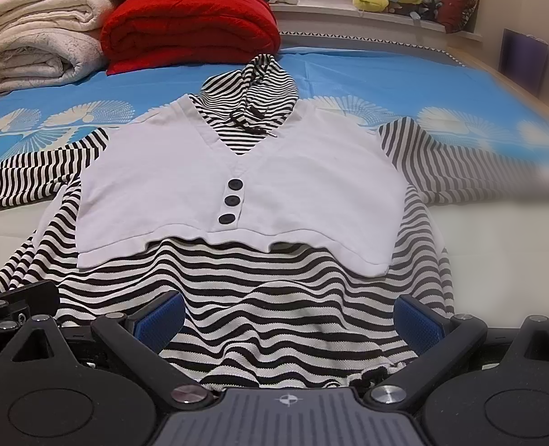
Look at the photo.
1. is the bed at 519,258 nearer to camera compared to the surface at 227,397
no
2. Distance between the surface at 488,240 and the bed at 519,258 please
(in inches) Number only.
2.1
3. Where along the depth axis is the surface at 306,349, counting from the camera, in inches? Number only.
10.8
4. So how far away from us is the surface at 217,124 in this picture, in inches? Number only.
24.3
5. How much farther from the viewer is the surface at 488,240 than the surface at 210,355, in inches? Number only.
4.7
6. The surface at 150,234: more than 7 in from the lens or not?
yes
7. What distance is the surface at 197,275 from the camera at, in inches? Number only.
13.5
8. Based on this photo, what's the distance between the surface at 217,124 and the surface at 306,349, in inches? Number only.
18.6
